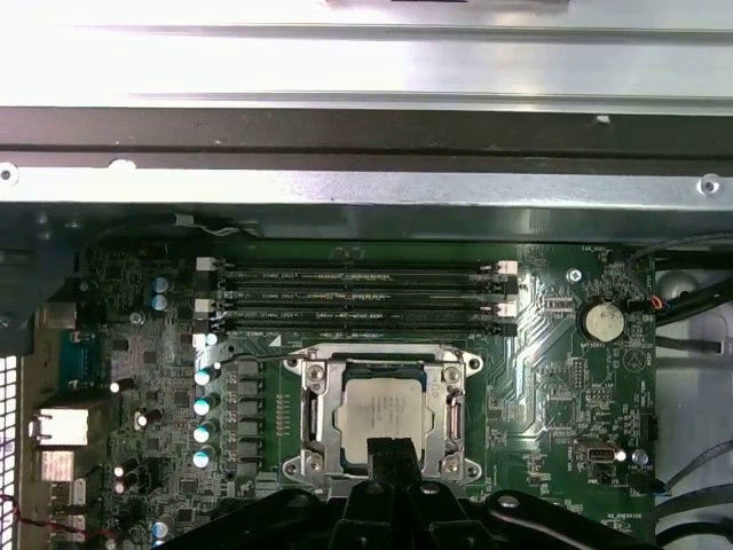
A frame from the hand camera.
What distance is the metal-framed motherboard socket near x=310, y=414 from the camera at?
231 mm.

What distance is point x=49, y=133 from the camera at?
87 mm.

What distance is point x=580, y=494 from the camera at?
235 mm.

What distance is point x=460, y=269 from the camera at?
235 mm.

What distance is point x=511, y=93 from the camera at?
264 mm.

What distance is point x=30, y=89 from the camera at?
261 mm.

